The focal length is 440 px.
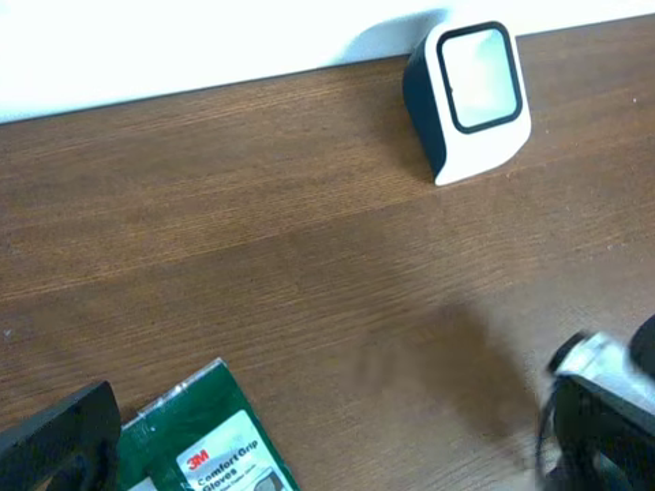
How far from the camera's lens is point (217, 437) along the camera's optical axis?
0.34 m

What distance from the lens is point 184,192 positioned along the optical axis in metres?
0.39

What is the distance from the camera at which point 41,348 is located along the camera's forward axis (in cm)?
34.3

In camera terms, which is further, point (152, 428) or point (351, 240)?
point (351, 240)

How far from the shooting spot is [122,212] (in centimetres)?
37.4

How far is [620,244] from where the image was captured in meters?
0.45

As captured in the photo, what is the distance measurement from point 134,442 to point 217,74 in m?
0.31

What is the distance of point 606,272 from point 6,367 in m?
0.54

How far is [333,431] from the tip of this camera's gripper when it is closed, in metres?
0.30

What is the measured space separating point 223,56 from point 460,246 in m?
0.27

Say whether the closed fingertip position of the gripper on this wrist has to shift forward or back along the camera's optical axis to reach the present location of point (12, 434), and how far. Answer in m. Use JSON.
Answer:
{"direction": "back", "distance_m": 0.024}

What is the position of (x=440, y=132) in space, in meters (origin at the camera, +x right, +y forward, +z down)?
(0.096, 0.375, -0.096)

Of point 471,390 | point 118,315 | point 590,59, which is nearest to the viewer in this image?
point 118,315

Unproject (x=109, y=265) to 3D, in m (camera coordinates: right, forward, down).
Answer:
(-0.177, 0.364, 0.016)

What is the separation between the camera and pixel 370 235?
40.6cm

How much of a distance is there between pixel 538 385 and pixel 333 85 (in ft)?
1.13

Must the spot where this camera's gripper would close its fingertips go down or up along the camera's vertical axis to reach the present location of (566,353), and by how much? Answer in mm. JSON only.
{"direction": "down", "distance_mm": 46}

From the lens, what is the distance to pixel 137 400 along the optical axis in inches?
13.63

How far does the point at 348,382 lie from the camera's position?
376 millimetres

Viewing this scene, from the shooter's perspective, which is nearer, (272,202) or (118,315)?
(118,315)

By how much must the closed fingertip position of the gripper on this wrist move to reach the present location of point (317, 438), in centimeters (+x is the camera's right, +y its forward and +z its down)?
(-1.0, 26.7, 12.4)

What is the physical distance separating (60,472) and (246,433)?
287 mm

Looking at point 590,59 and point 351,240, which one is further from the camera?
point 590,59

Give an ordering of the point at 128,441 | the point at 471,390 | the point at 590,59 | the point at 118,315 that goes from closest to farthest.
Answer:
the point at 128,441, the point at 118,315, the point at 471,390, the point at 590,59

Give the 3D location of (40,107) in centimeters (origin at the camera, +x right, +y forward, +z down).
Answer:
(-23.6, 36.8, -11.4)

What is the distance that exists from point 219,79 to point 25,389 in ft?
0.97

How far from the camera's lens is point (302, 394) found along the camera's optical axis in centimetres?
36.7
